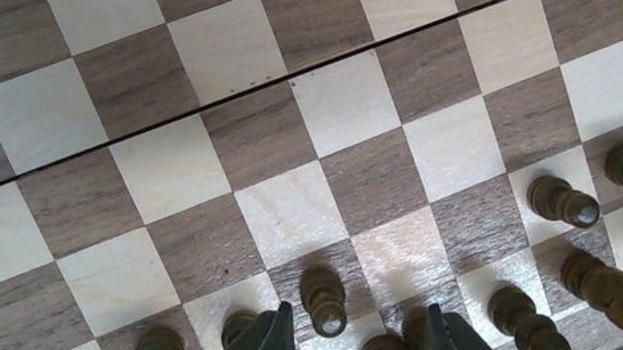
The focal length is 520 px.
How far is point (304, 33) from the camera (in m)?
0.17
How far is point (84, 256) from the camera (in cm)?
16.9
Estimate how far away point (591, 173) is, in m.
0.19
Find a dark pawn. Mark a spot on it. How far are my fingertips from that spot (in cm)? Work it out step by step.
Where the fingertips would meet: pixel (361, 338), depth ≈ 9.6 cm
Dark pawn: pixel (511, 308), depth ≈ 18.3 cm
Forward = object depth - fingertip depth = 18.3 - 9.6 = 8.7 cm
Right of the fingertips ≈ 5.3 cm
Down from the fingertips ≈ 2.0 cm
Distance = sqrt(forward^2 + right^2 + down^2) = sqrt(8.7^2 + 5.3^2 + 2.0^2) = 10.4 cm
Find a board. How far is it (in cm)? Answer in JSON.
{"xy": [381, 167], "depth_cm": 18.0}
